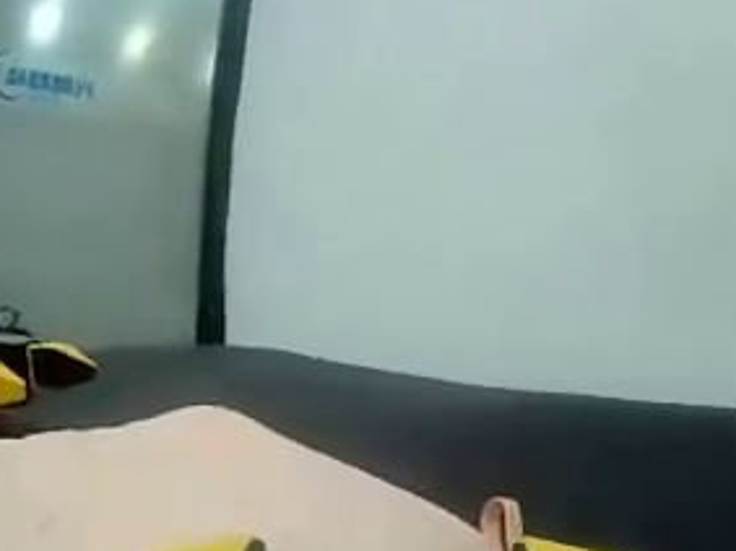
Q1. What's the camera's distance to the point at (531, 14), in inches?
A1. 27.1 inches

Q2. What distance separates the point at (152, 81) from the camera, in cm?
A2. 109.4 centimetres

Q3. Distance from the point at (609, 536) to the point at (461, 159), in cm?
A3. 62.1 centimetres

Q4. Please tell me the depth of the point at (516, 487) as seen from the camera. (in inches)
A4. 12.0 inches

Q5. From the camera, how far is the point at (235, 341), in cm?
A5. 116.3 centimetres

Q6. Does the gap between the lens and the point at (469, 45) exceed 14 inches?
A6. yes

